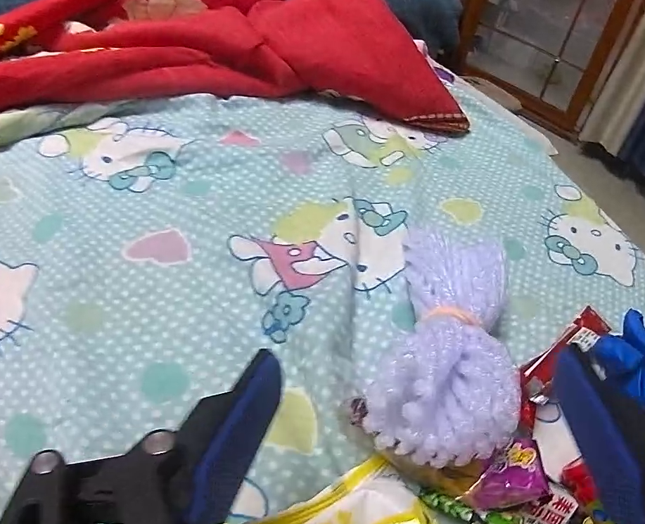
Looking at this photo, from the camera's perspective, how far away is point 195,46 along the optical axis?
339 millimetres

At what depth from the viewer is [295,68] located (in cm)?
36.1

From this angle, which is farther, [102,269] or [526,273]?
[526,273]

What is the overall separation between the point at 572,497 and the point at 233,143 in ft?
0.981

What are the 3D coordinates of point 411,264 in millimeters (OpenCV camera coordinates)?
(49, 1, 236)

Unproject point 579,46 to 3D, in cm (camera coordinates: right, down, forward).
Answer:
(128.5, -114.0, 175.3)

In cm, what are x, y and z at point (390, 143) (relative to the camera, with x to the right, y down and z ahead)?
(5.4, -9.8, 34.5)

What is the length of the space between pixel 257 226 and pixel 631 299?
0.261m

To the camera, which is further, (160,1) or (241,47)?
(160,1)

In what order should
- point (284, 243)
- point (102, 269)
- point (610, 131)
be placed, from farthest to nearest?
point (610, 131), point (284, 243), point (102, 269)

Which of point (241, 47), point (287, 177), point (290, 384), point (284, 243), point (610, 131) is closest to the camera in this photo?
point (290, 384)

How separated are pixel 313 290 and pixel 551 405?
131 mm

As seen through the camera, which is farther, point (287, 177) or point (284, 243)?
point (287, 177)

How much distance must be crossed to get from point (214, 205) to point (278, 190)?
0.144 ft

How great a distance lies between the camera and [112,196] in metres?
0.248

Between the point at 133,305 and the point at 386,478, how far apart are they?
0.138 metres

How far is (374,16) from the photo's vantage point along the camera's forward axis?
35.5 centimetres

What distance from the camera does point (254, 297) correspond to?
0.210 metres

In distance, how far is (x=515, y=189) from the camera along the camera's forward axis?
0.330 m

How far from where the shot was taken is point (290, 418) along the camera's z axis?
16.8 cm

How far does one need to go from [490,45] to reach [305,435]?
2.519 metres

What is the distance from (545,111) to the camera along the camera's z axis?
1952mm

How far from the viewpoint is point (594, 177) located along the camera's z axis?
164.0 cm
